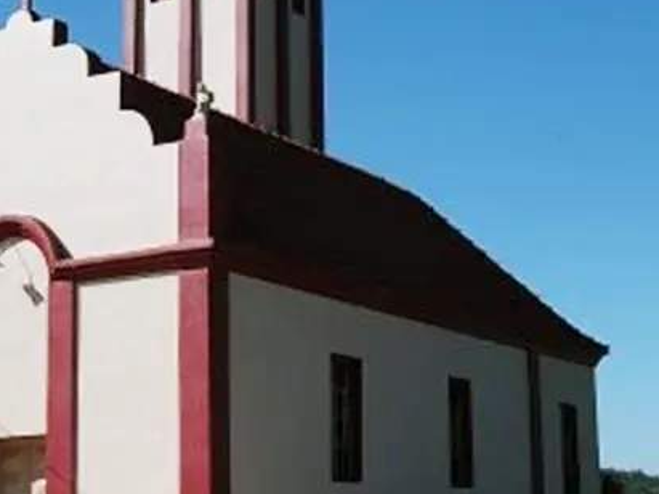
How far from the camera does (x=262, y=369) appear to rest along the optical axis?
19.3 metres

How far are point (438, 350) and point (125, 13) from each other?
835cm

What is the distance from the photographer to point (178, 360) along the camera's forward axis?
1858 cm

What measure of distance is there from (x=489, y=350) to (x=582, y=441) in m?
4.36

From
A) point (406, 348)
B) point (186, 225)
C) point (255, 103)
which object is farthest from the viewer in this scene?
point (255, 103)

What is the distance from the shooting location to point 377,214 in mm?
24597

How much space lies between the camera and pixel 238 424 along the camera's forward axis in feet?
61.5

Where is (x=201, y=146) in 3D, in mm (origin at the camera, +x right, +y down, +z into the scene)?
(-1481, -1158, 18873)

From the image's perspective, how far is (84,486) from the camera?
19.1 m

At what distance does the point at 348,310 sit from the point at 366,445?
176cm

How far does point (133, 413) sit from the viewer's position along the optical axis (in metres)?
18.8

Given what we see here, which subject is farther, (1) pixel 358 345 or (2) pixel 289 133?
(2) pixel 289 133

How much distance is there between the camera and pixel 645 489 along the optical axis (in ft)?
108

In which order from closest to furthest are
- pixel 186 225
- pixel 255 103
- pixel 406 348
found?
pixel 186 225 < pixel 406 348 < pixel 255 103

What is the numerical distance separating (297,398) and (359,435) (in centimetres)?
163

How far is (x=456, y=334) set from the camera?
24317 mm

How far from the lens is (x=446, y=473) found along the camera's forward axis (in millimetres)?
23526

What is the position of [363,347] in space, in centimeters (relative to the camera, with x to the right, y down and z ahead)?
(44, 131, 2156)

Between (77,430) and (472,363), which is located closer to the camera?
(77,430)

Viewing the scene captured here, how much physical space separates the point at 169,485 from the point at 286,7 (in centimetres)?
1140

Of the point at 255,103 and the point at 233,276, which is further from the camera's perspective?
the point at 255,103

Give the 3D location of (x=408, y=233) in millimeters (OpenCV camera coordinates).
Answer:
(1226, -214, 25495)

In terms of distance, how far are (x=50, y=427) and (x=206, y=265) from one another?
2851mm
